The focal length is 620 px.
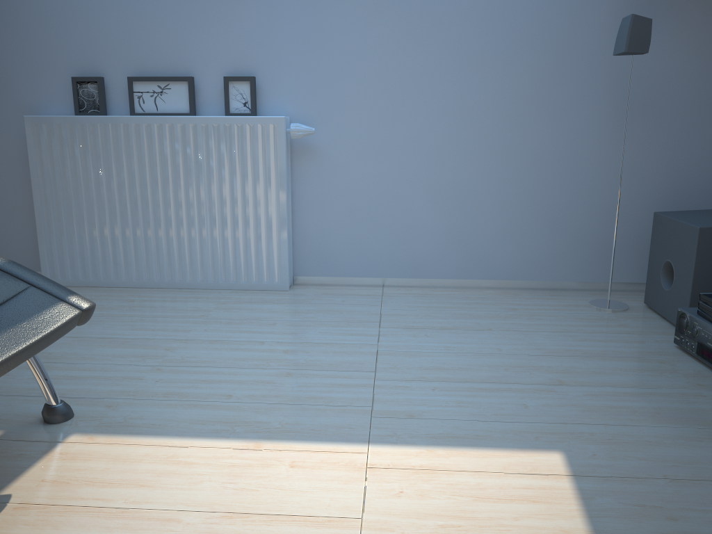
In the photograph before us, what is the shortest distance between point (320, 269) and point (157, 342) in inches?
38.8

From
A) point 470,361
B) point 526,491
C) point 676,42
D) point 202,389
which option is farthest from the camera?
point 676,42

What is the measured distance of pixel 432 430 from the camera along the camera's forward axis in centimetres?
157

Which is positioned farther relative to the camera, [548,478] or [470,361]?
[470,361]

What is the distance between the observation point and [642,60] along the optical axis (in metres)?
2.69

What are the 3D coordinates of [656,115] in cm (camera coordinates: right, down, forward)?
(133, -67, 273)

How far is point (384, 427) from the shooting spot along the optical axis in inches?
62.5

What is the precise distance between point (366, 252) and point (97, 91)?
145 centimetres

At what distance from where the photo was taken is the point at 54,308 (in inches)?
54.1

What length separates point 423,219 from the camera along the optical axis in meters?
2.91

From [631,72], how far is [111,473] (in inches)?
91.3

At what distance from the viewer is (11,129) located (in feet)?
9.65

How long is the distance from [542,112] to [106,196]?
2.03m

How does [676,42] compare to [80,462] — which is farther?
[676,42]

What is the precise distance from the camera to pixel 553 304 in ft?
8.81

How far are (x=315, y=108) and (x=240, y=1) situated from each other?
1.86ft

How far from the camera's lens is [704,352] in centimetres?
200

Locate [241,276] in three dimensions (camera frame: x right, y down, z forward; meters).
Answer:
(-0.54, 0.04, 2.90)

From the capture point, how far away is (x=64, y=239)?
2913 mm

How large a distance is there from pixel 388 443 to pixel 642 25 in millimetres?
1906

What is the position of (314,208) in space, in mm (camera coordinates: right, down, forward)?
(-197, -279, 2929)

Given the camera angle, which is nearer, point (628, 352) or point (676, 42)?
point (628, 352)

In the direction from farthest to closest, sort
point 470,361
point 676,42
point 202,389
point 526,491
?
point 676,42 > point 470,361 > point 202,389 > point 526,491
